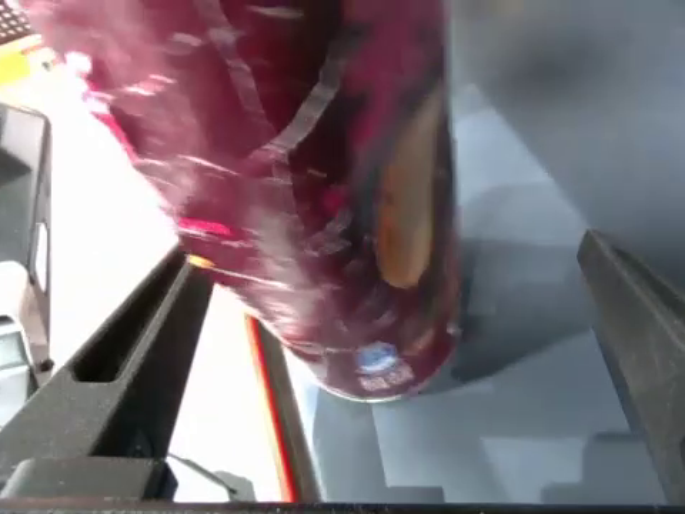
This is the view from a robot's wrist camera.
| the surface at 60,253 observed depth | 43.4 cm |
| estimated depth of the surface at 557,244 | 20.0 cm |
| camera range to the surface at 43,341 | 37.1 cm |
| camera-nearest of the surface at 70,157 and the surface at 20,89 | The surface at 70,157 |
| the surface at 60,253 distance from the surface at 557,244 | 41.8 cm |
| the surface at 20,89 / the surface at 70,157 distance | 27.1 cm |
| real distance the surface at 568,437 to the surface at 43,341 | 37.3 cm |
